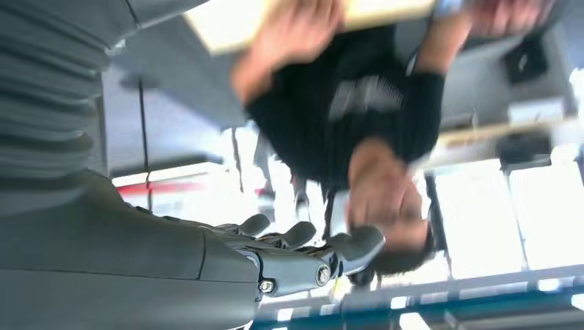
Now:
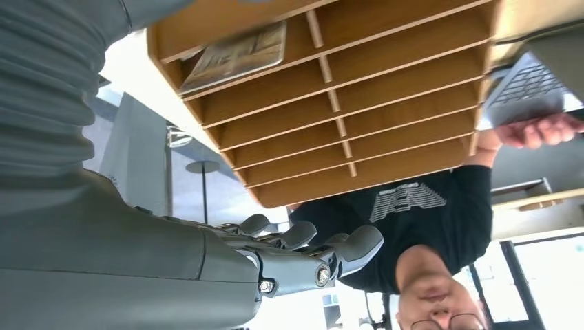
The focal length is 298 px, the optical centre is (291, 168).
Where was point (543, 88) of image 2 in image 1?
out of view
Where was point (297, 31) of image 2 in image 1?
out of view
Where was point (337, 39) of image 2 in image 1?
out of view
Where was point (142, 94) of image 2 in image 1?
out of view
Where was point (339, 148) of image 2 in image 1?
out of view
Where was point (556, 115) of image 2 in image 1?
out of view
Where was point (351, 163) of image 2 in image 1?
out of view
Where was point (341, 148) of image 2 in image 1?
out of view
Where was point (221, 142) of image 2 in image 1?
out of view
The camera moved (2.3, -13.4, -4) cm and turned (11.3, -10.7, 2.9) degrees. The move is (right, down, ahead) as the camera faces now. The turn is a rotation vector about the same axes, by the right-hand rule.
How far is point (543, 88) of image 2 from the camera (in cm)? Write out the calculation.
In image 1: out of view, so can't triangulate
Estimated depth ≈ 41.6 cm
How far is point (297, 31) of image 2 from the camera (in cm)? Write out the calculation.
In image 1: out of view, so can't triangulate
Estimated depth ≈ 18.6 cm
